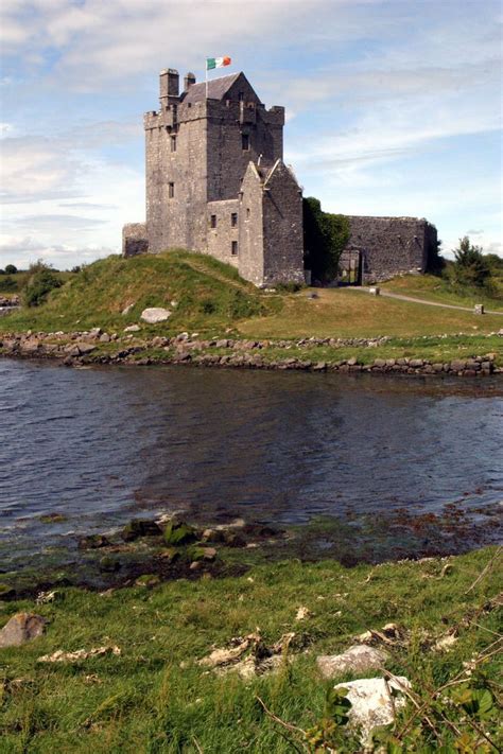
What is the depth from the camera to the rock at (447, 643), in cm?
928.9
